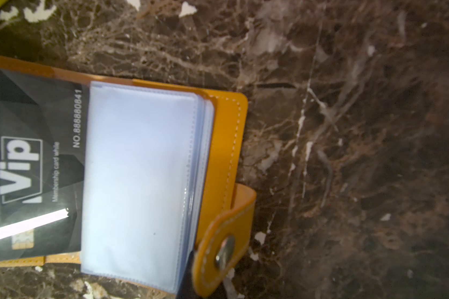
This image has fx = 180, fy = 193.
If the left half of the photo were blacked out, could you still see the marble?
1: yes 2: no
1
Viewed in portrait after a clockwise quarter-turn, does the card holder at (150, 127) lie toward the top or bottom?
1: bottom 2: top
2
